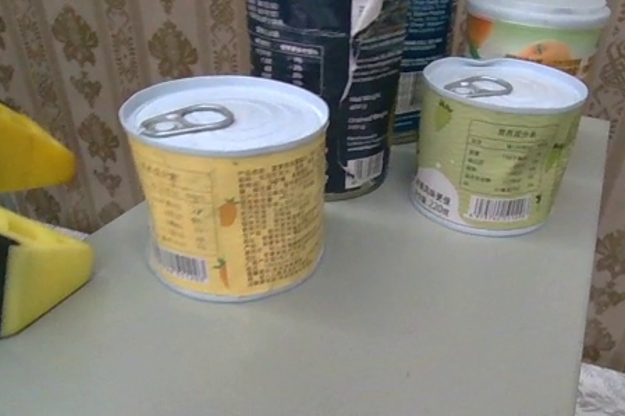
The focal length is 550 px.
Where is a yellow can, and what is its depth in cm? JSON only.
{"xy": [228, 184], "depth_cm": 18.3}
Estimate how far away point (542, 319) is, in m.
0.213
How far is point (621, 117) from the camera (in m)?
0.538
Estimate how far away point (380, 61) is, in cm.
24.3
